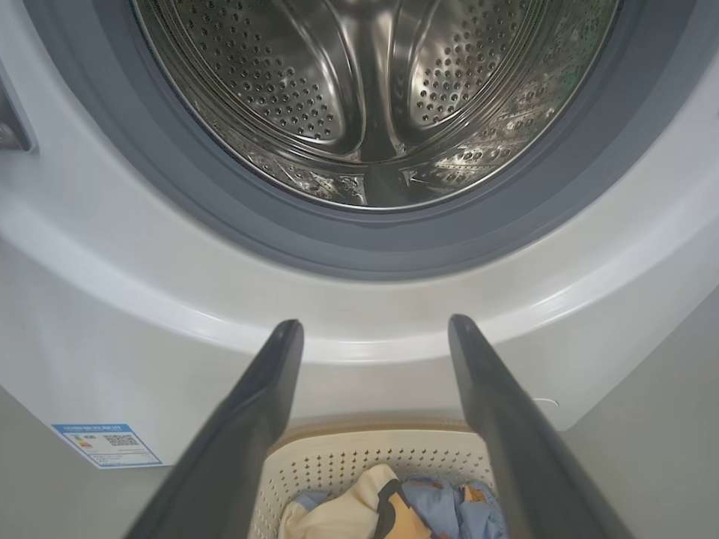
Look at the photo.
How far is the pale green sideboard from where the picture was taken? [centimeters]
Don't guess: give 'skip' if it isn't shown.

skip

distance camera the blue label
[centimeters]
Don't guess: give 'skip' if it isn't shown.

37.1cm

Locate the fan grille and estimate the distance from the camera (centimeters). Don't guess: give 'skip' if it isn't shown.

skip

